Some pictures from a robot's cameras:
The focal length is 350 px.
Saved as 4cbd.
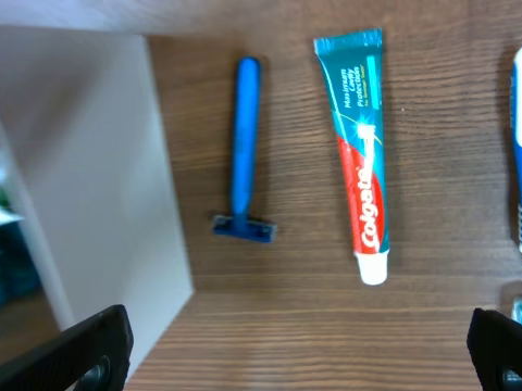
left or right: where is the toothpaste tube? right
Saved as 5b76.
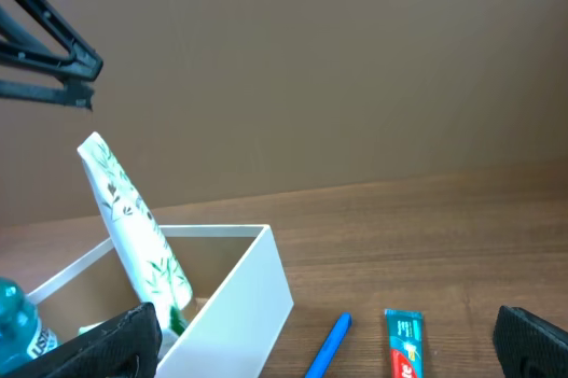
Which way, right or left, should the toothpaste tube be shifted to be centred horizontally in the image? left
